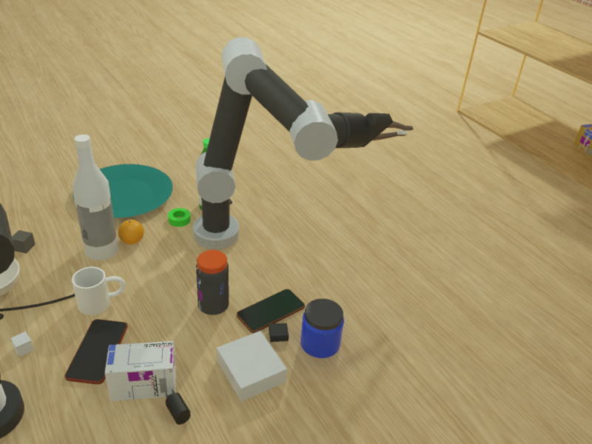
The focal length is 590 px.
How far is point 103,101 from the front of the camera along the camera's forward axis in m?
2.016

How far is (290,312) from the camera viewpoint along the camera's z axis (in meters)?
1.258

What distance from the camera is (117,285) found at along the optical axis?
1303 millimetres

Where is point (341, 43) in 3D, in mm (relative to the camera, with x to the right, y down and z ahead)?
(204, -799, 2622)

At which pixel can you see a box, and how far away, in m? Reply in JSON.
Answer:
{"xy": [140, 371], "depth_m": 1.025}

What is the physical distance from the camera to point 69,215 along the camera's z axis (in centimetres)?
149.4

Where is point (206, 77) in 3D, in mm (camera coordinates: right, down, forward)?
(-342, -551, 2233)

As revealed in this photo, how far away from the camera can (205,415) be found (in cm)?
105.2

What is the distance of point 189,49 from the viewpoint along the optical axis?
2.445m

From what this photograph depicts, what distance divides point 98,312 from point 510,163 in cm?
131.4

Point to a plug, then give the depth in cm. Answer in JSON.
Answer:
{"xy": [177, 408], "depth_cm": 101.9}

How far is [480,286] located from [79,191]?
3.052 ft

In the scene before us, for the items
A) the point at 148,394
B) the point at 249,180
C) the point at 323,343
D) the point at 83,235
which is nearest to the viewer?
the point at 148,394

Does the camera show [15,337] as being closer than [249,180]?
Yes

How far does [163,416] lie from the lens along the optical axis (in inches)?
41.10

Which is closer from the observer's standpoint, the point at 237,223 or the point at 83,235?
the point at 83,235

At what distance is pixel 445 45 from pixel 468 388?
194.9 centimetres

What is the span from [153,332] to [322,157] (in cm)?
49.5

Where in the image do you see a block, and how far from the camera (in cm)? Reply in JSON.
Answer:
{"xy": [22, 344], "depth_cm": 111.9}

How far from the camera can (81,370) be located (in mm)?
1103
